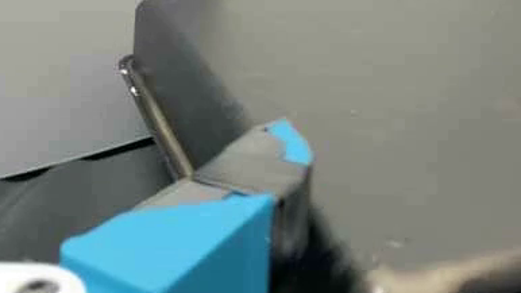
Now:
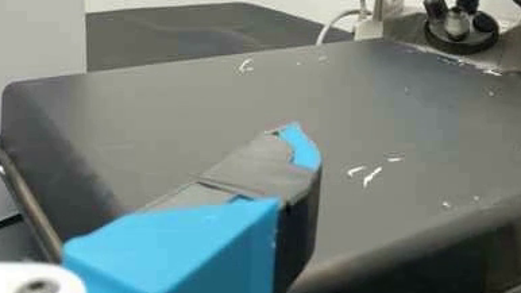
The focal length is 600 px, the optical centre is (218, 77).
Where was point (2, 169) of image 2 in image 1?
[134, 91]
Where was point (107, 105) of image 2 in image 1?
[247, 28]
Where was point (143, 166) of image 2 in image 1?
[288, 97]
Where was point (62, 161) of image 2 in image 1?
[198, 85]
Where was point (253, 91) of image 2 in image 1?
[416, 19]
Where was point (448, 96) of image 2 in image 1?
out of view
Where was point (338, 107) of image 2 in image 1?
out of view
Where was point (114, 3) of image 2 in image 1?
out of view
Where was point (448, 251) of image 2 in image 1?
out of view
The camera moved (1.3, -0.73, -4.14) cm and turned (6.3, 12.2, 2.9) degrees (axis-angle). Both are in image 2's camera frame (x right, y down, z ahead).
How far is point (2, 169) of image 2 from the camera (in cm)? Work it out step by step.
Same point in image 1: (134, 91)
Lens distortion: small
With the camera's turn undone = (134, 91) rotated by (-6.3, -12.2, -2.9) degrees = (-1, 168)
Disparity in x = -1 - 2 = -3 px, too small to triangulate
Depth ≈ 38.9 cm
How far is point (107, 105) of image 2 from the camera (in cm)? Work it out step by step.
Same point in image 1: (247, 28)
Lens distortion: small
With the camera's turn undone = (247, 28) rotated by (-6.3, -12.2, -2.9) degrees = (117, 96)
Disparity in x = 117 - 107 = 10 px
Pixels from centre = 117 - 218 = -101 px
Depth = (focal length * move right - pixels from centre * move ahead) / disparity = (600 * 1.3 - (-101) * (-4.14)) / 10 = (780 - 418.14) / 10 = 361.86 / 10 = 36.2 cm
